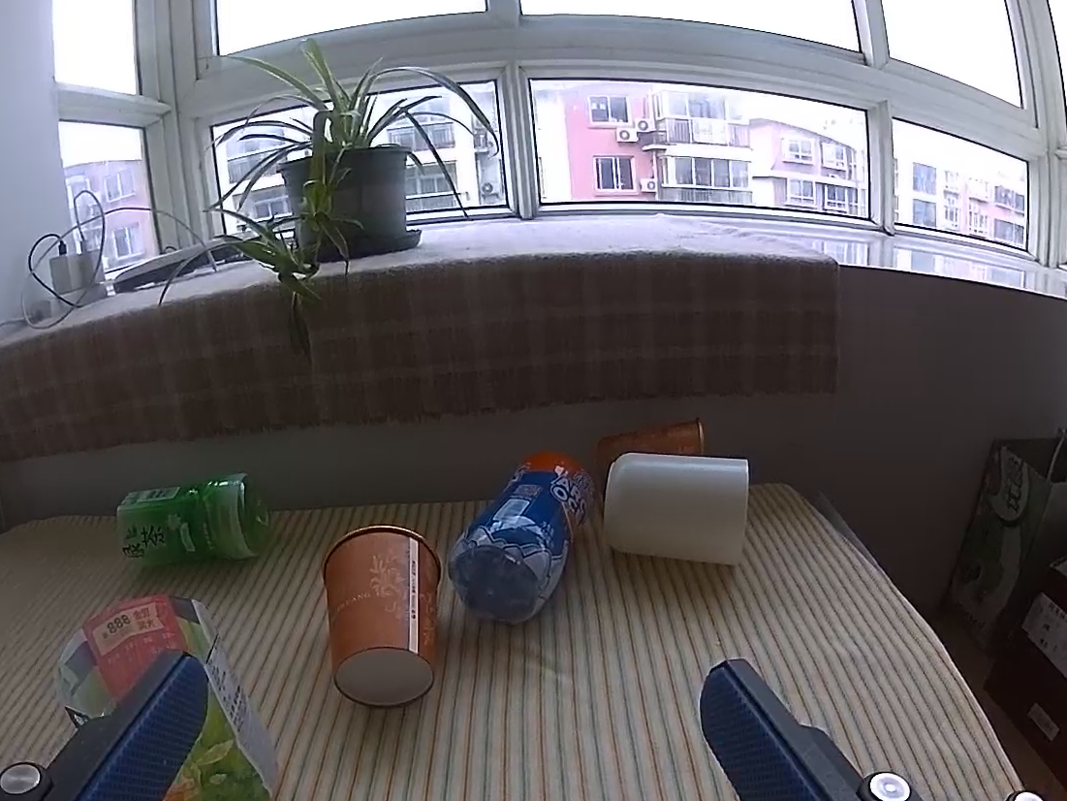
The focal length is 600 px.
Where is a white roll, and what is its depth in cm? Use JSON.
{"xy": [678, 506], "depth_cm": 37.0}
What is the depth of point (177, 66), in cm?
96.4
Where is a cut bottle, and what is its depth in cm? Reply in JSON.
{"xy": [231, 761], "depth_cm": 22.2}
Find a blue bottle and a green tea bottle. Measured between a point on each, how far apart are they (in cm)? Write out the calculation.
Blue bottle: at (523, 545), depth ≈ 34.0 cm
Green tea bottle: at (194, 521), depth ≈ 42.0 cm
Gap across the image ≈ 23.4 cm
Depth gap = 42.0 − 34.0 = 8.0 cm
Straight-line distance = √(gap across the image² + depth gap²) = √(23.4² + 8.0²) = 24.7 cm
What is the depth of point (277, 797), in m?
0.256
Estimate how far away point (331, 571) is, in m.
0.339
